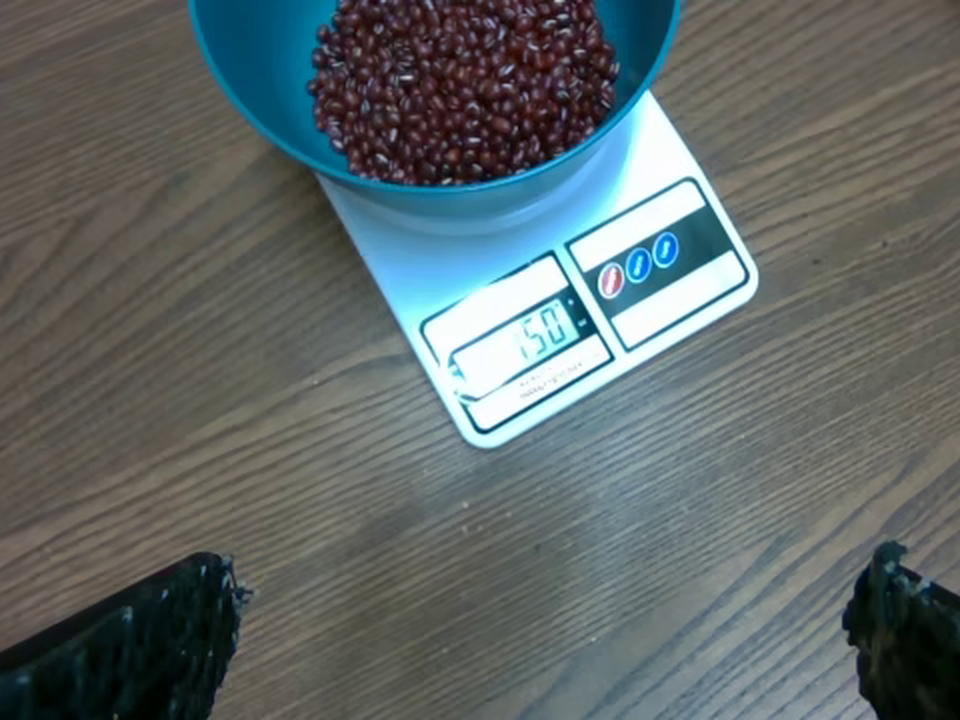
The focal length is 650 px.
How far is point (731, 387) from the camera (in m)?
0.304
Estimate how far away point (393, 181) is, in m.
0.259
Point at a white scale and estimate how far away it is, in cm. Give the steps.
Location: (541, 297)
Edge pixels: (398, 319), (692, 156)
Size in pixels = √((692 − 398)² + (319 − 156)²) = 336 px
Actual size ≈ 15.2 cm
Depth = focal length × actual size / size in pixels = 650 × 15.2 / 336 = 29.4 cm
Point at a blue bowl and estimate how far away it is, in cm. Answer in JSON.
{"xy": [257, 33], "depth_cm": 24.6}
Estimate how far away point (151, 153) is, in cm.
31.3
